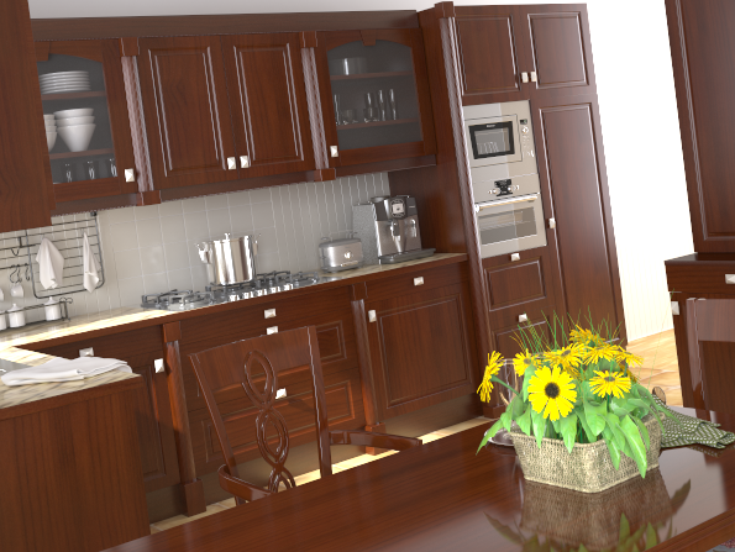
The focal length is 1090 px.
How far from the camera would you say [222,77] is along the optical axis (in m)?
4.73

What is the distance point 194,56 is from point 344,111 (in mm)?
773

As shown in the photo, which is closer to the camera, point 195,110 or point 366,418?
point 195,110

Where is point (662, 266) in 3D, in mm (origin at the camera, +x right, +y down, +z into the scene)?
(1914, -60, 6980)

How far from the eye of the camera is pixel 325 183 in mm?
5566

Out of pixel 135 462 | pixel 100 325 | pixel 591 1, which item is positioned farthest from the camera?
pixel 591 1

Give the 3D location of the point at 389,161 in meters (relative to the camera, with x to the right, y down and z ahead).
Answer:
(0.11, -0.55, 5.24)

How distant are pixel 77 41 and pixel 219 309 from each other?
1.21 meters

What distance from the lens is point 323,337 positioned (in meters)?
4.90

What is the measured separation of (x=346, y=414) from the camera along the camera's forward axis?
4981 mm

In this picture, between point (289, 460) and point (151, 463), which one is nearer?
point (151, 463)

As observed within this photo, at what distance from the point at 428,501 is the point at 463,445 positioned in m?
0.32

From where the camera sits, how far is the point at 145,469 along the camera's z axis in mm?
4463

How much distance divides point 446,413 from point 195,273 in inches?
53.6

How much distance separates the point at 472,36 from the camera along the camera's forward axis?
534 cm

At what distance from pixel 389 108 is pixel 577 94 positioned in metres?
1.16

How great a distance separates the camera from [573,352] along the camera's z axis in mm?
1838

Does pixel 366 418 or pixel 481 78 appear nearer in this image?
pixel 366 418

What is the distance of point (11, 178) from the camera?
9.61 ft

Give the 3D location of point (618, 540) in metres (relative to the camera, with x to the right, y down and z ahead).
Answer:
(0.35, 0.37, 1.54)

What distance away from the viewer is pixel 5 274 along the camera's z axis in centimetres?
472

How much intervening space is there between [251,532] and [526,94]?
4.10 m

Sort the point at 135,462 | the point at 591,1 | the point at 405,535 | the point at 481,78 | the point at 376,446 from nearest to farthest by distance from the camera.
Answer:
the point at 405,535, the point at 376,446, the point at 135,462, the point at 481,78, the point at 591,1
